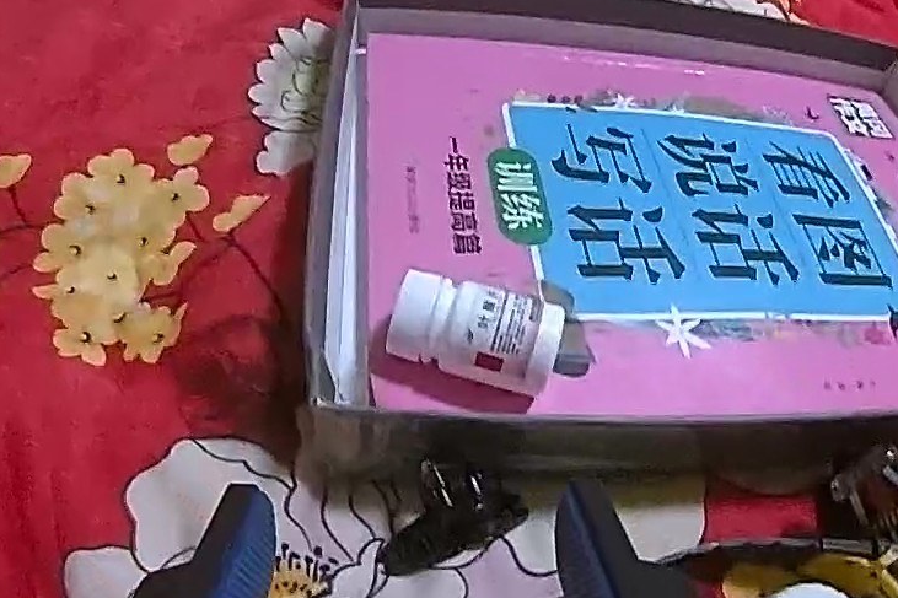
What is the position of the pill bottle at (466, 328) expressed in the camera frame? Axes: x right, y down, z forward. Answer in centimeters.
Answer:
[1.2, 0.5, 20.4]
